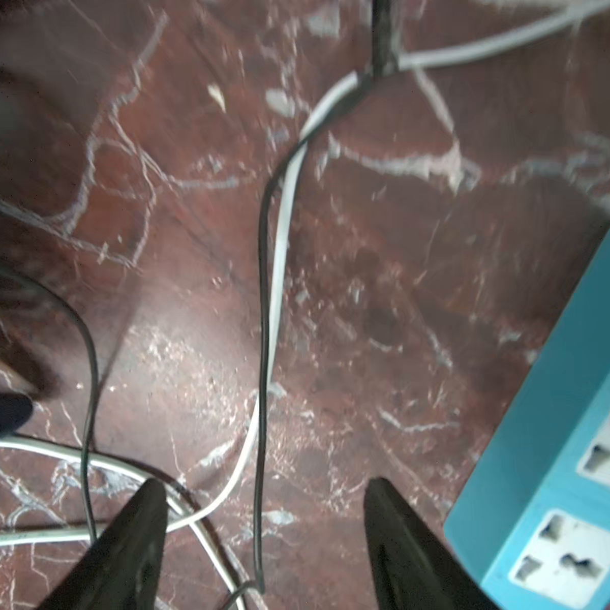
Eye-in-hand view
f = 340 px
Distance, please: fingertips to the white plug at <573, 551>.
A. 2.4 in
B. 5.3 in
B.
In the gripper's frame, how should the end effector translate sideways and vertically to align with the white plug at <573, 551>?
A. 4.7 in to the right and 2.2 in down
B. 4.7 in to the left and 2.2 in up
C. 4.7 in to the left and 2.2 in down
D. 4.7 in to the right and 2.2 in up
A.
